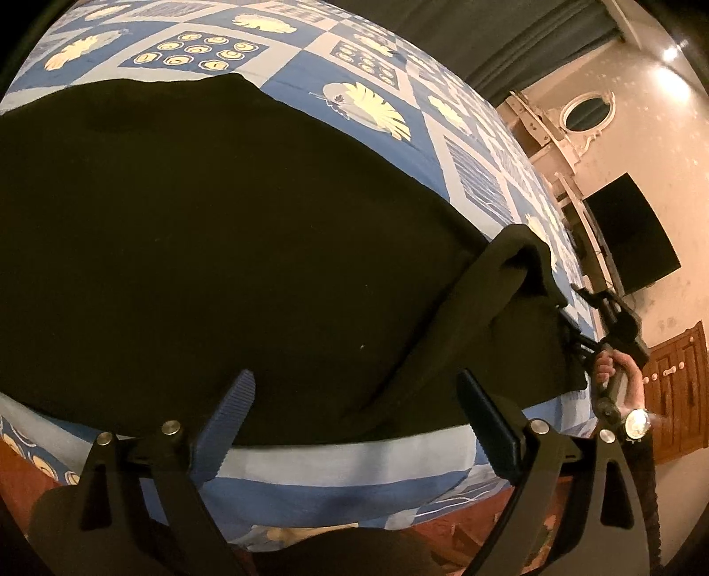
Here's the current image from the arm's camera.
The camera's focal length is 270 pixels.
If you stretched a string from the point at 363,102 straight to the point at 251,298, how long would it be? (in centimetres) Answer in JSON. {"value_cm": 30.6}
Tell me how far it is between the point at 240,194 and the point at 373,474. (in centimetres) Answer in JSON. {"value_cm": 16.6}
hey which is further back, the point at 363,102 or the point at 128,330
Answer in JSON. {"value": "point at 363,102"}
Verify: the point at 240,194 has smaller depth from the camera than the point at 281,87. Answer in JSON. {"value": true}
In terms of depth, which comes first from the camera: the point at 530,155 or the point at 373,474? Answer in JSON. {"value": "point at 373,474"}
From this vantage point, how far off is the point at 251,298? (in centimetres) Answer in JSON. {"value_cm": 11.8}
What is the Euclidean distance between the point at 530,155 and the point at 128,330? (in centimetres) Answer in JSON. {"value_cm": 270.6}
